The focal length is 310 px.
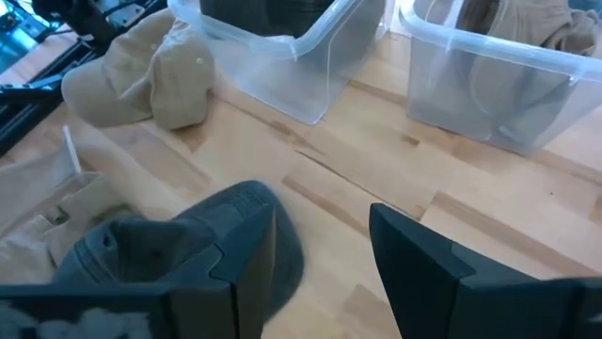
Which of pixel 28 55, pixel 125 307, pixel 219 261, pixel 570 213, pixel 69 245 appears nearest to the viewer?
pixel 125 307

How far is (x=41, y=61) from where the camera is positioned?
0.567 meters

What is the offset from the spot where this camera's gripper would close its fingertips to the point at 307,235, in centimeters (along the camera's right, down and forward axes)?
(-0.3, 5.4, 22.8)

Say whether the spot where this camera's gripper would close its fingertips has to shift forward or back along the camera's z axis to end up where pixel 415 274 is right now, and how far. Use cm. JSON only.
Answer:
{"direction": "back", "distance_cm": 3.5}

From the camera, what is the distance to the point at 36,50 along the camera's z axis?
1.922 feet

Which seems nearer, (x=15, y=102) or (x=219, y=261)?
(x=219, y=261)

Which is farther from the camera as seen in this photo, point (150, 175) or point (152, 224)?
point (150, 175)

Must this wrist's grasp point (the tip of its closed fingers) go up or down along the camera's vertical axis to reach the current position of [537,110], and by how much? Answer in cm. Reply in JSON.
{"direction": "up", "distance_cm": 7.1}

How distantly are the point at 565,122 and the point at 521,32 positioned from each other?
0.289 feet

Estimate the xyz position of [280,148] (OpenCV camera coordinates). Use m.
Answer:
(-0.025, -0.028, 0.393)

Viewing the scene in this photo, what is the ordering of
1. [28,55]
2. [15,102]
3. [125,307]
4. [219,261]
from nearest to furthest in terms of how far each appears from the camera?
[125,307] → [219,261] → [15,102] → [28,55]

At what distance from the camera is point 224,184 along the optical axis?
38.7 cm

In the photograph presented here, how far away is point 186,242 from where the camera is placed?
11.89 inches

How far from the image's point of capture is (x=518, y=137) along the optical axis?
310 millimetres

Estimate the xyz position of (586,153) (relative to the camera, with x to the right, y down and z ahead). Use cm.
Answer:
(30.4, -1.7, 32.1)

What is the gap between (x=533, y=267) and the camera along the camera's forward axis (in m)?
0.284

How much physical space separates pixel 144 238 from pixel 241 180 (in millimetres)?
128

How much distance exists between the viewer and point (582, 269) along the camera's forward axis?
27.6 centimetres

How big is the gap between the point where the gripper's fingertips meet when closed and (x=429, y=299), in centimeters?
4.6

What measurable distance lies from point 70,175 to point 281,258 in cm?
35.5

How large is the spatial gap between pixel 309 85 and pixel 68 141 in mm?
398

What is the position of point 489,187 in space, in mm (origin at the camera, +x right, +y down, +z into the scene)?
(203, 19, 324)

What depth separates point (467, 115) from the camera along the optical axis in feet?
1.059

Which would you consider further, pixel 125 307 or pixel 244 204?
pixel 244 204

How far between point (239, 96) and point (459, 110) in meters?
0.288

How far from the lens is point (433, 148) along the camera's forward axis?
356 millimetres

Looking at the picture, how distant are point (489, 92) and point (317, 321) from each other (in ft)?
0.884
